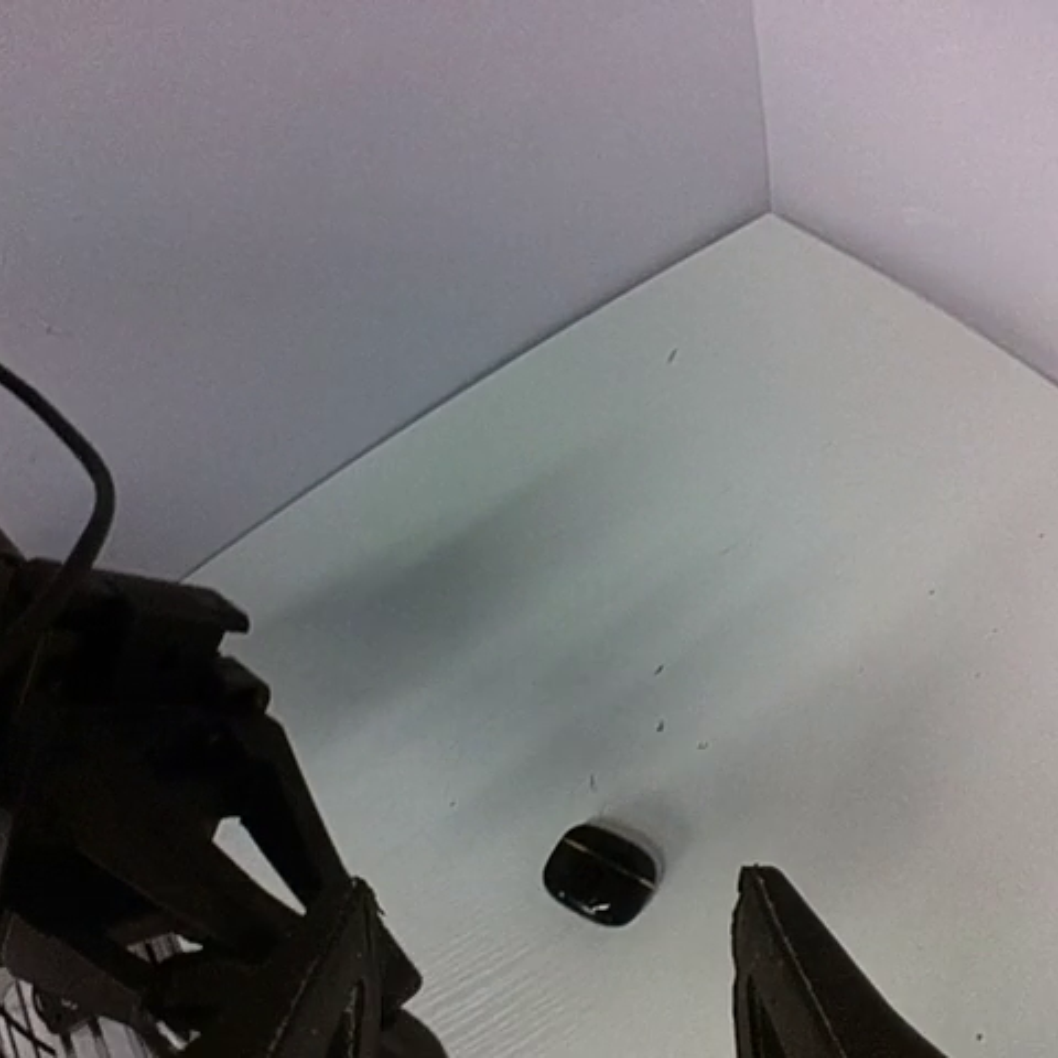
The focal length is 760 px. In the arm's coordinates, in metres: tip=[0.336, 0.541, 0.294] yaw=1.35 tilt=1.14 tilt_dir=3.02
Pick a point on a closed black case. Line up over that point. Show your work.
Closed black case: pixel (602, 873)
Where the gripper would land: (684, 997)
Error right in the image ≈ -0.034 m
Error up in the image ≈ 0.064 m
Image right, in the arm's axes = (cos(yaw), sin(yaw)) = (cos(1.35), sin(1.35)) = (0.219, 0.976)
Image up, in the arm's axes = (-sin(yaw), cos(yaw)) = (-0.976, 0.219)
Move = error right × image right + error up × image up = -0.034 × (0.219, 0.976) + 0.064 × (-0.976, 0.219) = (-0.070, -0.019) m
New position = tip + move = (0.336, 0.541) + (-0.070, -0.019) = (0.266, 0.522) m
Length of the move = √((-0.070)² + (-0.019)²) = 0.073 m
Lined up to begin with (within 0.02 m)? 0.073 ≥ 0.02, so no
